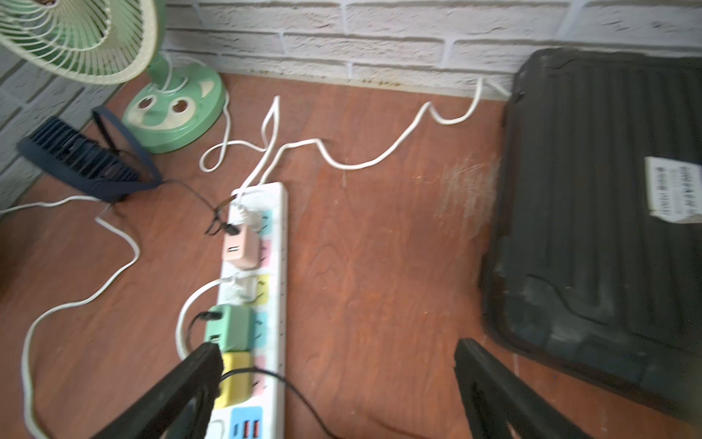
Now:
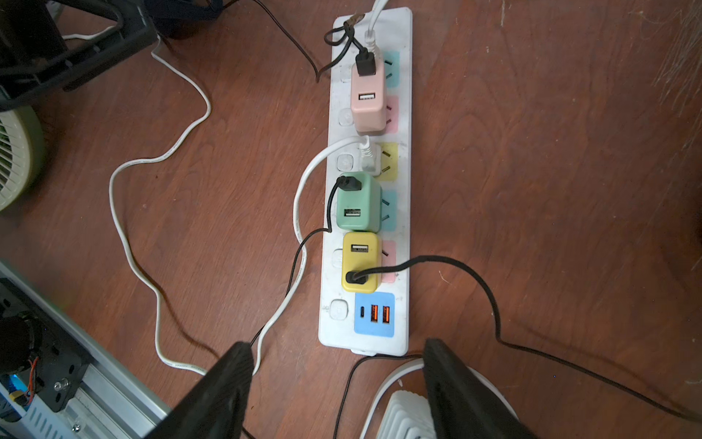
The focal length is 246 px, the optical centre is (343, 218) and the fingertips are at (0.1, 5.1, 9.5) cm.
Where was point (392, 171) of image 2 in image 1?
[265, 296]
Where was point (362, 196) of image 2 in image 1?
[222, 324]
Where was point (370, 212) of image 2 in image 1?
[230, 335]
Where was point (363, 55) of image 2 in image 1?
[225, 226]
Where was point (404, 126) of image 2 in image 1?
[274, 261]
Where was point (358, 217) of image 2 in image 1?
[219, 341]
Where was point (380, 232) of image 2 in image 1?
[253, 349]
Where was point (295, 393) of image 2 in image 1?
out of view
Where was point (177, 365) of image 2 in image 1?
out of view
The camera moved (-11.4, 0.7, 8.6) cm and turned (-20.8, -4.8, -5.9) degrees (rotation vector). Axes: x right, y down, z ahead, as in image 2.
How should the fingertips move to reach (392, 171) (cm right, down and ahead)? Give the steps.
Same point in image 1: (265, 296)
Lens distortion: small
Corrected for the turn = (265, 296) rotated by (20.8, 4.8, 5.9) degrees = (287, 197)
Shift in x = 287 − 392 = -105 px
Pixels from centre = 287 − 343 = -56 px
Depth = (focal length × move right − pixels from centre × move ahead) / shift = (246 × (-11.4) − (-56) × 8.6) / (-105) = (-2804.4 − (-481.6)) / (-105) = -2322.8 / (-105) = 22.1 cm
Right of the camera ≈ 4.4 cm
Down from the camera ≈ -3.9 cm
From the fingertips = (right, down, depth) − fingertips = (4.4, -3.9, 22.1) − (0.1, 5.1, 9.5) = (4.3, -9.0, 12.6) cm
Between the fingers? no
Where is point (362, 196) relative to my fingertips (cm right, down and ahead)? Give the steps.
Same point in image 1: (222, 324)
Lens distortion: small
Corrected for the turn = (222, 324) rotated by (20.8, 4.8, 5.9) degrees = (250, 217)
Shift in x = 250 − 362 = -112 px
Pixels from centre = 250 − 343 = -93 px
Depth = (focal length × move right − pixels from centre × move ahead) / shift = (246 × (-11.4) − (-93) × 8.6) / (-112) = (-2804.4 − (-799.8)) / (-112) = -2004.6 / (-112) = 17.9 cm
Right of the camera = (x − centre x) × depth / focal length = (362 − 343) × 17.9 / 246 = 1.4 cm
Down from the camera = (y − centre y) × depth / focal length = (196 − 218) × 17.9 / 246 = -1.6 cm
From the fingertips = (right, down, depth) − fingertips = (1.4, -1.6, 17.9) − (0.1, 5.1, 9.5) = (1.3, -6.7, 8.4) cm
Between the fingers? no
